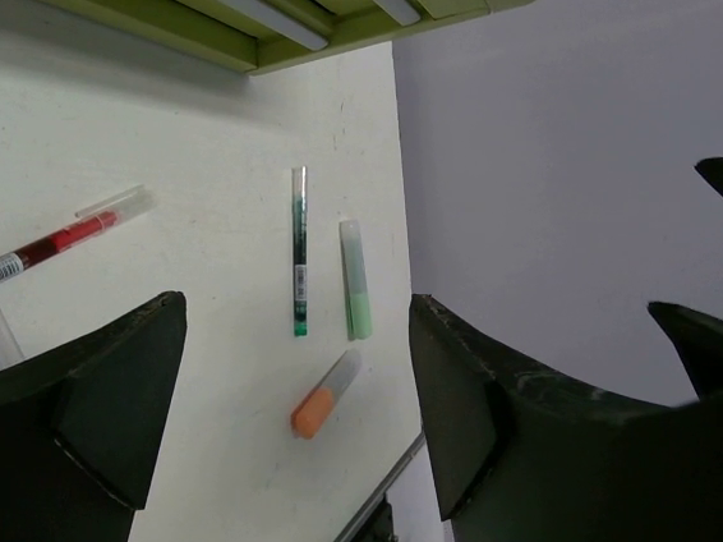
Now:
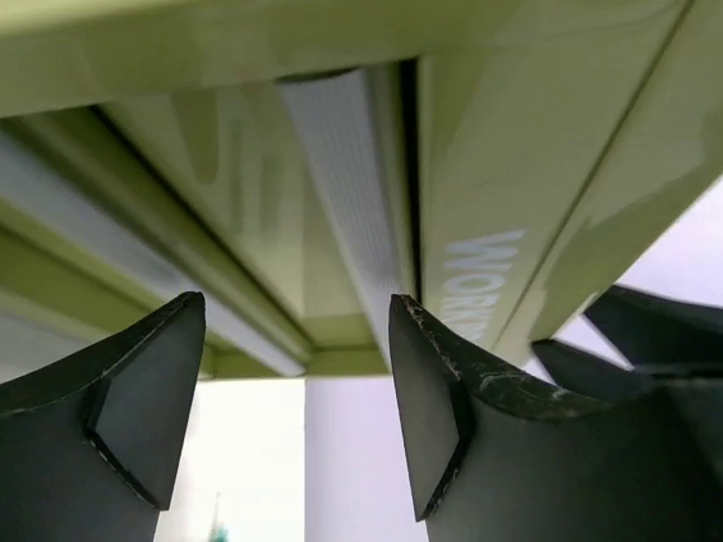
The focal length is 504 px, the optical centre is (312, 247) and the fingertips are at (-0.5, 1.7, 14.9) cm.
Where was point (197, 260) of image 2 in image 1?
out of view
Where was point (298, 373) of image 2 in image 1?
[323, 47]
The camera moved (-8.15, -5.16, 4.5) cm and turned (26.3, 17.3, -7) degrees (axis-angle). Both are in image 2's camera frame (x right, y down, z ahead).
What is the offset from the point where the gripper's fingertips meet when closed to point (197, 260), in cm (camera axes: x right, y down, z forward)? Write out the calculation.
In image 1: out of view, so can't triangulate
Depth ≈ 14.7 cm
Right of the camera = (x - centre x) * depth / focal length = (197 - 312) * 14.7 / 504 = -3.4 cm
Down from the camera = (y - centre y) * depth / focal length = (260 - 247) * 14.7 / 504 = 0.4 cm
Offset = (right, down, depth) - fingertips = (-3.4, 0.4, 14.7) - (-0.5, 1.7, 14.9) = (-2.9, -1.3, -0.2) cm
Between the fingers? maybe
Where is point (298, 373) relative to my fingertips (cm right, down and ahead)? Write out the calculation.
In image 1: (323, 47)
Lens distortion: small
Corrected for the turn = (323, 47) rotated by (-26.3, -17.3, 7) degrees = (179, 280)
Shift in x = 179 - 298 = -119 px
Pixels from centre = 179 - 312 = -133 px
Depth = (focal length * move right - pixels from centre * move ahead) / shift = (504 * (-8.15) - (-133) * 4.5) / (-119) = (-4107.6 - (-598.5)) / (-119) = -3509.1 / (-119) = 29.5 cm
Right of the camera = (x - centre x) * depth / focal length = (298 - 312) * 29.5 / 504 = -0.8 cm
Down from the camera = (y - centre y) * depth / focal length = (373 - 247) * 29.5 / 504 = 7.4 cm
Offset = (right, down, depth) - fingertips = (-0.8, 7.4, 29.5) - (-0.5, 1.7, 14.9) = (-0.3, 5.7, 14.6) cm
Between the fingers? no
